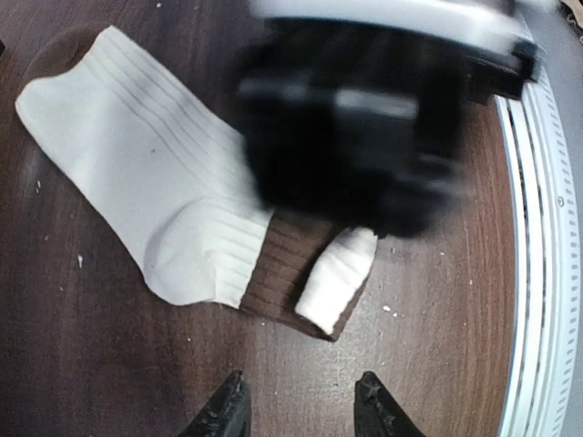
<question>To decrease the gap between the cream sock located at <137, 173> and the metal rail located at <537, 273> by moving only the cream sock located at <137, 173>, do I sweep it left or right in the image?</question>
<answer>right</answer>
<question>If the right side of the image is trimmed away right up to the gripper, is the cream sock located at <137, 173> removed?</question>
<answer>no</answer>
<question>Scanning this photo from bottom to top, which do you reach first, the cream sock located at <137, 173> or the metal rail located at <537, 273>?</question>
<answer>the metal rail</answer>
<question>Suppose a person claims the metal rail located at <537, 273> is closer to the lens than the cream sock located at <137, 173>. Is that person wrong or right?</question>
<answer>wrong</answer>
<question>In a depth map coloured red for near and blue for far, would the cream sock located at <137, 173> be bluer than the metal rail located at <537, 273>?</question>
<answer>no</answer>
